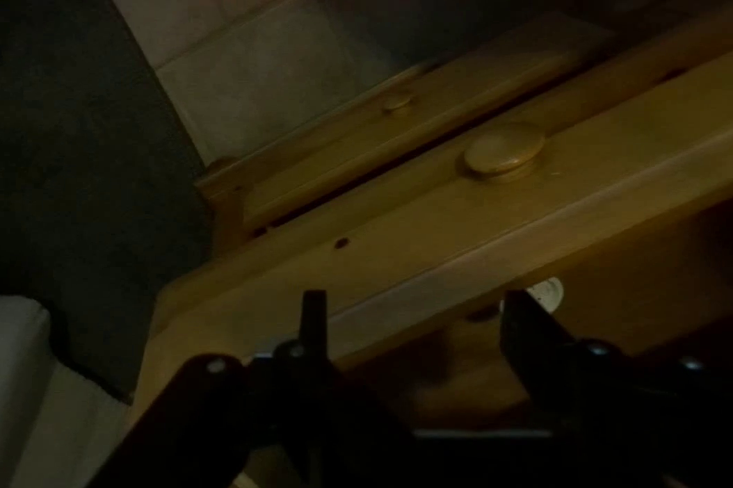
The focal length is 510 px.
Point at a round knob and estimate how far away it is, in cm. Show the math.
Pixel: (502, 151)
Endpoints: (464, 160), (542, 146)
Size in the image = sqrt((542 - 464)^2 + (160 - 146)^2) = 79 px
Real size ≈ 4.4 cm
Depth = focal length * real size / size in the image = 510 * 4.4 / 79 = 28.4 cm
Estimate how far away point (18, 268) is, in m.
1.04
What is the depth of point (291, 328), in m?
0.28
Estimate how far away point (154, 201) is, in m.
0.98
